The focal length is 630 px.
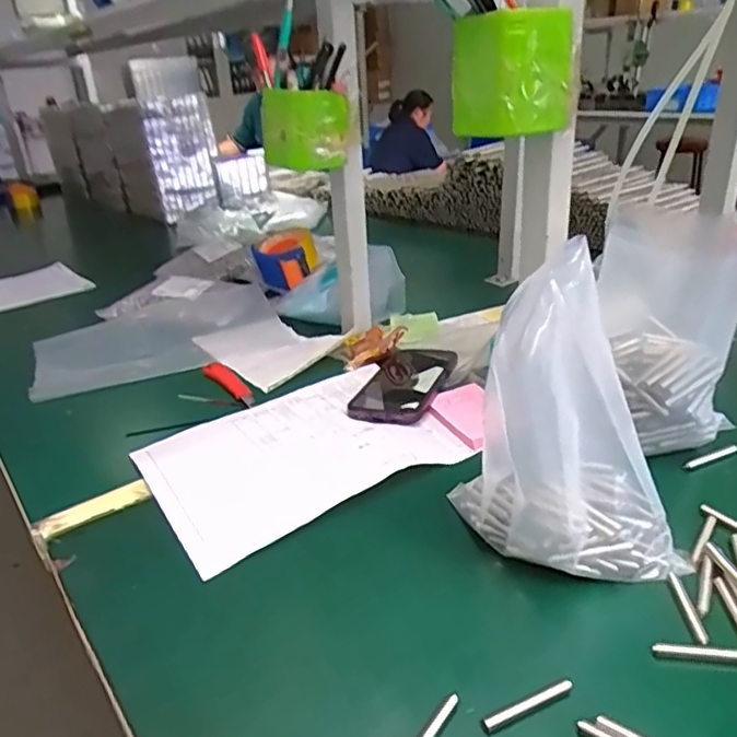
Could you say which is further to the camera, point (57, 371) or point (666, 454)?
point (57, 371)

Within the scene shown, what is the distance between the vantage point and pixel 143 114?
169.9 cm

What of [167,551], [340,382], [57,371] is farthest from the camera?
[57,371]

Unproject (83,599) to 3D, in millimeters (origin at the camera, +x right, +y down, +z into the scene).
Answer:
(-206, 167, 456)

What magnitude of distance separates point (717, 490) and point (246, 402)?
2.088ft

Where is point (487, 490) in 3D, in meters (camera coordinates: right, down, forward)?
(0.090, 0.093, 0.480)

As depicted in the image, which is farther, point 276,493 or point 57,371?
point 57,371

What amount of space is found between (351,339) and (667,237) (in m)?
0.424

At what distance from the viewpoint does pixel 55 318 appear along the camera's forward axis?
40.09 inches

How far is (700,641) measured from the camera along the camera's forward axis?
391 mm

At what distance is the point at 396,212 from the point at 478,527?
1227 mm

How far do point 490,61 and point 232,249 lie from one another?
2.794 feet

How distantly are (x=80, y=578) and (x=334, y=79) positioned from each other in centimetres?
55.2

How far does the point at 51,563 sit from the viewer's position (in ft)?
1.656

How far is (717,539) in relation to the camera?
47.7cm

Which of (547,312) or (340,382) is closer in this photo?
(547,312)

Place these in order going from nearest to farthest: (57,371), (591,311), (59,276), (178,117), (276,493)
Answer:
(591,311)
(276,493)
(57,371)
(59,276)
(178,117)

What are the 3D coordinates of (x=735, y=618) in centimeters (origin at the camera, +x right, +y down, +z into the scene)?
(23.6, 16.1, 40.6)

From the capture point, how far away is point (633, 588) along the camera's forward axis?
441mm

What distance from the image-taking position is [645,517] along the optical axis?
449 mm

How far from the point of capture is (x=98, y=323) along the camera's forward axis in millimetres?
945

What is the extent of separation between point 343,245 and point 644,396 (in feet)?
1.417

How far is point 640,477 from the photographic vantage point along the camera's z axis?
0.448 metres
